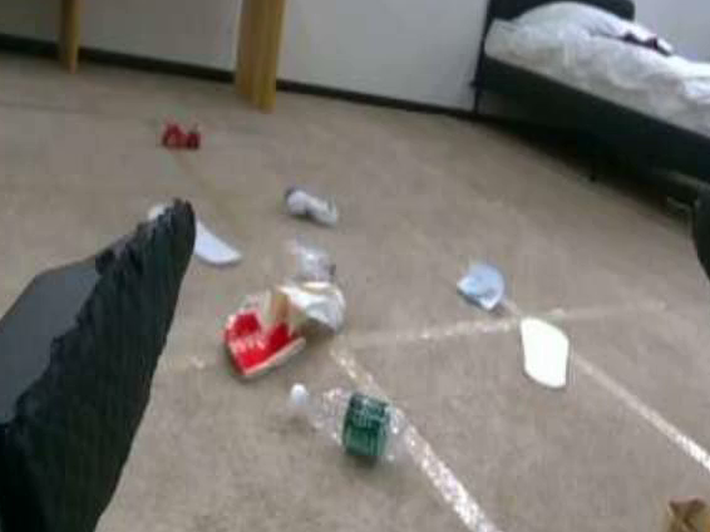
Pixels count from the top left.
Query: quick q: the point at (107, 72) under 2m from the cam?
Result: no
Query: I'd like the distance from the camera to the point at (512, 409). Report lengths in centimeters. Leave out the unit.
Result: 108.8
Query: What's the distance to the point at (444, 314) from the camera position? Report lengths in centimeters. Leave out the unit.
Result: 136.9
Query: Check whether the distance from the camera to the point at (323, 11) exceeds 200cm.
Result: yes
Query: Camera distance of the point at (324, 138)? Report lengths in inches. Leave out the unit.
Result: 99.7
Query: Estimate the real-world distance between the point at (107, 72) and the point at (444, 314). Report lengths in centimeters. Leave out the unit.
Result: 187.0
